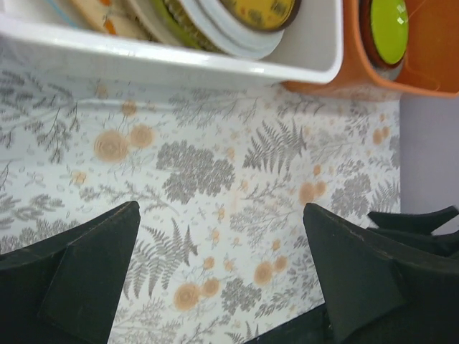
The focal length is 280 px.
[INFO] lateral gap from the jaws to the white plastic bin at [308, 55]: 4 inches to the right
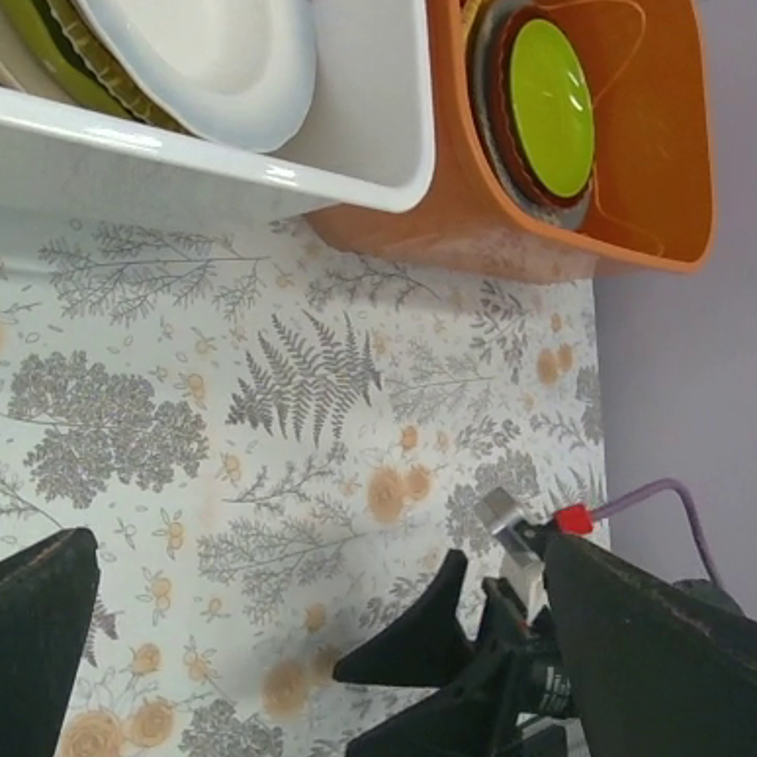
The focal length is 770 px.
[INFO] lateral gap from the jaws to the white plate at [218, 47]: 2 inches to the left
